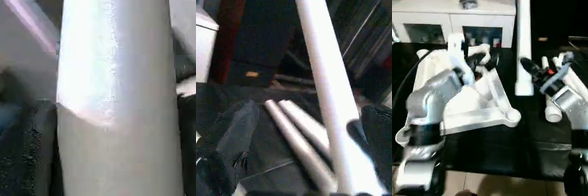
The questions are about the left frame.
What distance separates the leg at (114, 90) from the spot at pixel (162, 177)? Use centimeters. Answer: 2.6cm
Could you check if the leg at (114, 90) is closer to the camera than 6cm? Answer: no
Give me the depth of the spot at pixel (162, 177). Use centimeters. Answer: 8.5cm
